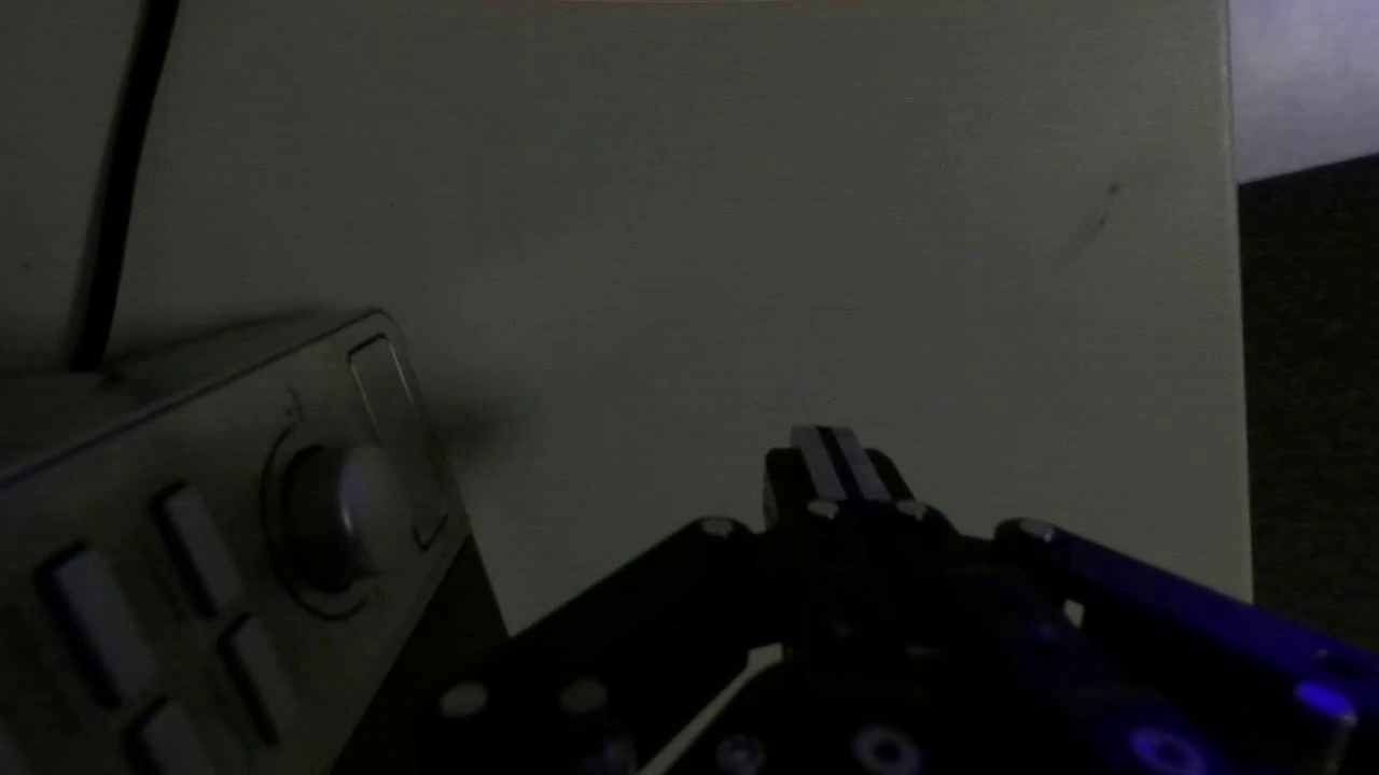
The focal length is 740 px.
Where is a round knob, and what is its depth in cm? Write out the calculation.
Pixel: (347, 504)
Edges: (341, 448), (354, 581)
Size in pixels = √((354 − 341)² + (581 − 448)²) = 134 px
Actual size ≈ 3.0 cm
Distance from the camera = focal length × actual size / size in pixels = 740 × 3.0 / 134 = 16.6 cm
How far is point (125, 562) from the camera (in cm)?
11.4
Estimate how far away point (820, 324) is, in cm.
24.8
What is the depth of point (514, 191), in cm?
23.6
